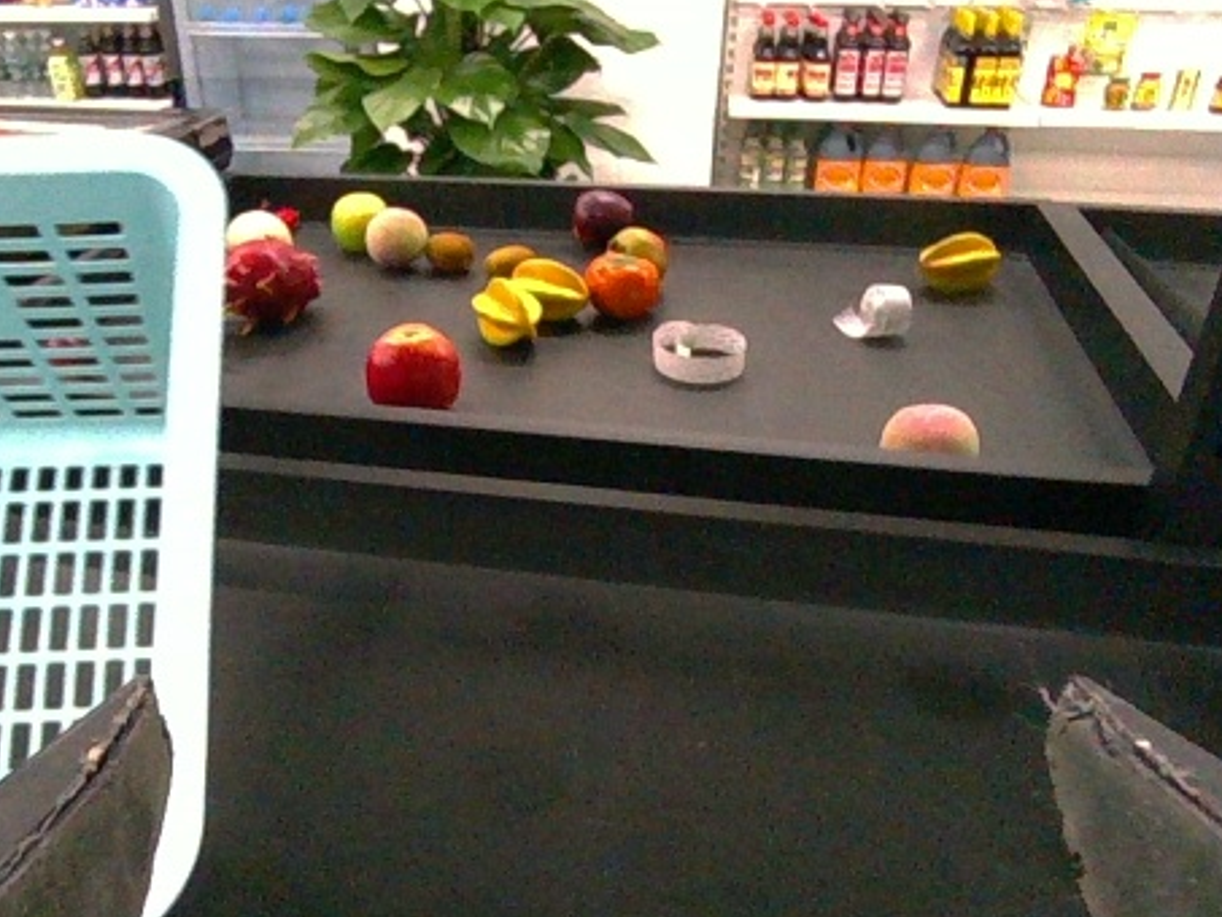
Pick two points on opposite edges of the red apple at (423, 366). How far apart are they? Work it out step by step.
Real size ~ 9.0 cm
Edge pixels: (368, 366), (459, 366)
Size in pixels = 459 - 368 = 91 px
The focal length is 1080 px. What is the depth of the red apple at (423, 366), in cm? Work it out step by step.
Distance from the camera = focal length * real size / size in pixels = 1080 * 9.0 / 91 = 106.8 cm
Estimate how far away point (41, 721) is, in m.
0.509
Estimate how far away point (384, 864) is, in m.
0.613
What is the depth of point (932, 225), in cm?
146.7
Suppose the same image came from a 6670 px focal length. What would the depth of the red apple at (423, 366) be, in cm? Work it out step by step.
Distance from the camera = focal length * real size / size in pixels = 6670 * 9.0 / 91 = 659.7 cm
